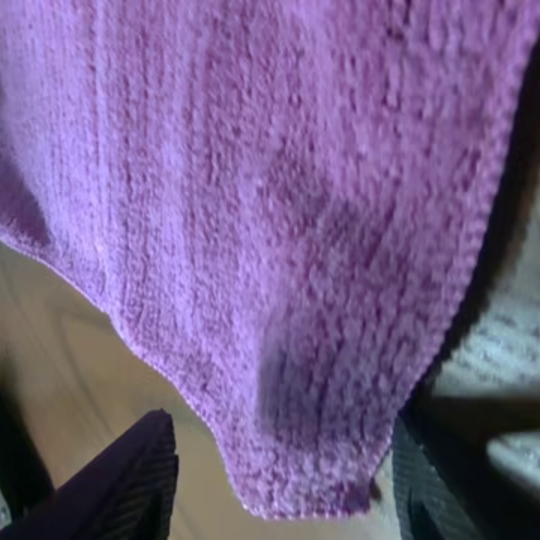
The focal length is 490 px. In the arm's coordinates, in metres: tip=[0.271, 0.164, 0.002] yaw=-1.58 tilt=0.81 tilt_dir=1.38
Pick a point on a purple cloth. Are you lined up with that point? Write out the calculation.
Purple cloth: pixel (230, 152)
Spot straight below the gripper: (311, 427)
Error right in the image ~ -0.031 m
Error up in the image ~ 0.054 m
Image right, in the arm's axes = (cos(yaw), sin(yaw)) = (cos(-1.58), sin(-1.58)) = (-0.009, -1.000)
Image up, in the arm's axes = (-sin(yaw), cos(yaw)) = (1.000, -0.009)
Move = error right * image right + error up * image up = -0.031 * (-0.009, -1.000) + 0.054 * (1.000, -0.009) = (0.054, 0.031) m
Target = tip + move = (0.271, 0.164) + (0.054, 0.031) = (0.325, 0.195) m
Distance to move = sqrt(0.054**2 + 0.031**2) = 0.062 m
Lined up (within 0.02 m)? 0.062 >= 0.02, so no
